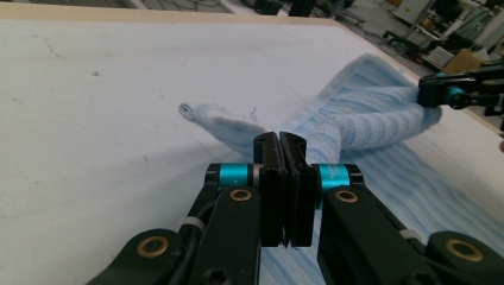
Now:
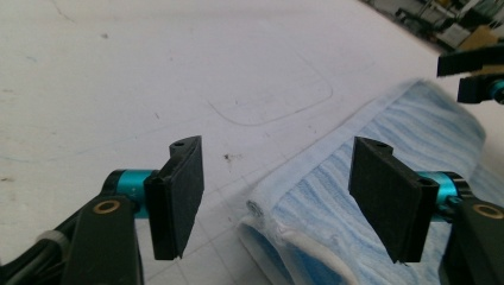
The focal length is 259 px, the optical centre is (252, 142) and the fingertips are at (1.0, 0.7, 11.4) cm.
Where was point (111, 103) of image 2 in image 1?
[98, 147]
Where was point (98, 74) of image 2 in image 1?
[86, 115]
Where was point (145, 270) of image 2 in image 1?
out of view
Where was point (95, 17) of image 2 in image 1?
[87, 54]
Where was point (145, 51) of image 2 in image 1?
[136, 89]
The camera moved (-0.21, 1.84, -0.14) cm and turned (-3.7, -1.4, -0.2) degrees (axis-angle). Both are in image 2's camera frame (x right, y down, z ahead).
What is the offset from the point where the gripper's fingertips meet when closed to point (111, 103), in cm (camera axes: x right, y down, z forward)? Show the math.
Same point in image 1: (98, 147)
Lens distortion: small
Without the rotation = (98, 147) rotated by (3.7, 1.4, 0.2) degrees = (106, 130)
Disparity in y = 130 - 103 = 27 px
Pixels from centre = 130 - 142 = -12 px
Depth = (focal length · move down - pixels from centre · move ahead) / disparity = (259 · 1.84 - (-12) · (-0.14)) / 27 = (476.56 - 1.68) / 27 = 474.88 / 27 = 17.6 cm
Right of the camera = (x - centre x) · depth / focal length = (111 - 252) · 17.6 / 259 = -9.6 cm
Down from the camera = (y - centre y) · depth / focal length = (103 - 142) · 17.6 / 259 = -2.7 cm
From the fingertips = (right, down, depth) - fingertips = (-9.6, -2.7, 17.6) - (1.0, 0.7, 11.4) = (-10.6, -3.4, 6.2) cm
Between the fingers? no
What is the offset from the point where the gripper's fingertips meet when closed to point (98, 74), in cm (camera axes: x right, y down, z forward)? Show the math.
Same point in image 1: (86, 115)
Lens distortion: small
Without the rotation = (86, 115) rotated by (3.7, 1.4, 0.2) degrees = (94, 98)
Disparity in y = 98 - 74 = 24 px
Pixels from centre = 98 - 142 = -44 px
Depth = (focal length · move down - pixels from centre · move ahead) / disparity = (259 · 1.84 - (-44) · (-0.14)) / 24 = (476.56 - 6.16) / 24 = 470.4 / 24 = 19.6 cm
Right of the camera ≈ -11.8 cm
Down from the camera ≈ -5.2 cm
From the fingertips = (right, down, depth) - fingertips = (-11.8, -5.2, 19.6) - (1.0, 0.7, 11.4) = (-12.8, -5.9, 8.2) cm
Between the fingers? no
